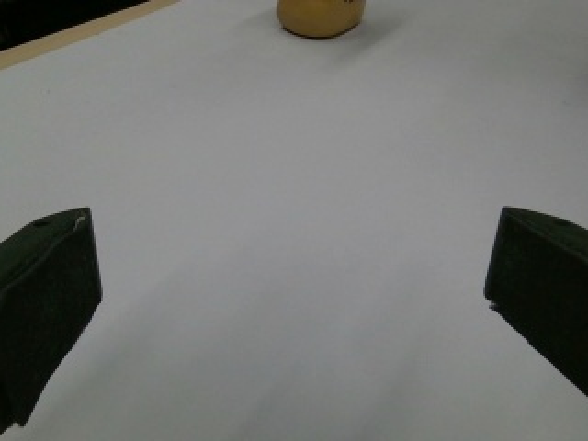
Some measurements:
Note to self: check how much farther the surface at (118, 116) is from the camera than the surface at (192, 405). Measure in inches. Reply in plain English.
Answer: Roughly 5.0 inches.
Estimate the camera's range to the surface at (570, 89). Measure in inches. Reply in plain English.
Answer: About 11.8 inches from the camera.
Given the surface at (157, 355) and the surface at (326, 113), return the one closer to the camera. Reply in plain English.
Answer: The surface at (157, 355), it seems.
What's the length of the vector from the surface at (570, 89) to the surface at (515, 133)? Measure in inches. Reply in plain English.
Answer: Somewhere around 3.3 inches.
